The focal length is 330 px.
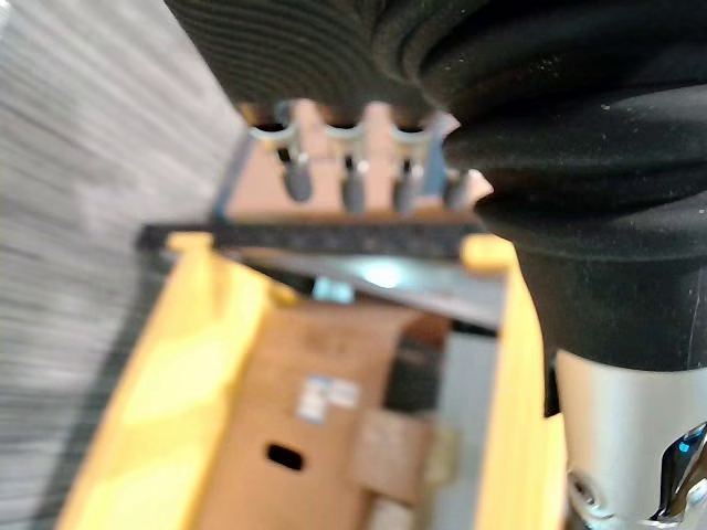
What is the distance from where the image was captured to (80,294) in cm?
54.9

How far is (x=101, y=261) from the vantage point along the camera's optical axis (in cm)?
56.7

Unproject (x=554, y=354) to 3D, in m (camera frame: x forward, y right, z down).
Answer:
(0.102, 0.058, 0.024)

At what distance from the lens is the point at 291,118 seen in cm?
10.2

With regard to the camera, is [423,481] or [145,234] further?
[145,234]

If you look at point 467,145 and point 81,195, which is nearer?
point 467,145

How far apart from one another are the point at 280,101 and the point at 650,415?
0.490 feet

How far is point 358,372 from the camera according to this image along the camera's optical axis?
0.476m

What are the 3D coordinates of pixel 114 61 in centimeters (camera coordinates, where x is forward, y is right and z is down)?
(54.8, -41.2, -35.2)

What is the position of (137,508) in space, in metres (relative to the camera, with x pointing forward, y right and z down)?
(0.447, -0.305, 0.315)

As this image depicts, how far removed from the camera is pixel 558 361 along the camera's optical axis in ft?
0.340

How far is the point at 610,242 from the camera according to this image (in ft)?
0.192

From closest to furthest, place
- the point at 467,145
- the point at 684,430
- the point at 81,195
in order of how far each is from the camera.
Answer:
the point at 467,145, the point at 684,430, the point at 81,195

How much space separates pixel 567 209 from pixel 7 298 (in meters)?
0.690

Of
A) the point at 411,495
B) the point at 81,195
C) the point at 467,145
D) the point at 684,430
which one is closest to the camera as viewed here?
the point at 467,145

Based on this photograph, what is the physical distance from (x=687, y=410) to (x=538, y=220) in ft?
0.321

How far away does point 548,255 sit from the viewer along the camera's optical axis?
75 mm

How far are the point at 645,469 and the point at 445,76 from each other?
0.497 ft

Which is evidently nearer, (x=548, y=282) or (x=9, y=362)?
(x=548, y=282)

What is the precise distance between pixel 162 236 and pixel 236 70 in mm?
576

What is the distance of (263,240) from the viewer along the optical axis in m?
0.448

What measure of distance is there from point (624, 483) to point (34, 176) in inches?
28.30

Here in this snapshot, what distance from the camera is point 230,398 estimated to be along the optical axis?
54.9cm
